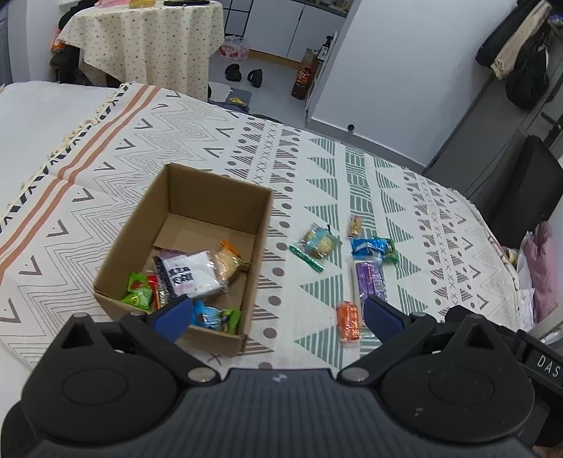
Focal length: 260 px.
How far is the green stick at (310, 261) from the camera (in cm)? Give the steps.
Actual span ≈ 6.5 cm
Endpoints: (289, 245), (322, 271)
Span in pixels = √((322 − 289)² + (271 − 245)²) = 42 px
Distance = focal length × actual span ÷ span in pixels = 260 × 6.5 ÷ 42 = 40.2 cm
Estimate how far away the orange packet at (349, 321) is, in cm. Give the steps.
Actual span ≈ 3.0 cm
Endpoints: (337, 322), (359, 321)
Span in pixels = √((359 − 337)² + (322 − 321)²) = 22 px
Distance = focal length × actual span ÷ span in pixels = 260 × 3.0 ÷ 22 = 35.5 cm
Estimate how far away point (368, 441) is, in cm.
3.7
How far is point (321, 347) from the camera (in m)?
0.33
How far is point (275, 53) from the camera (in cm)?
219.7
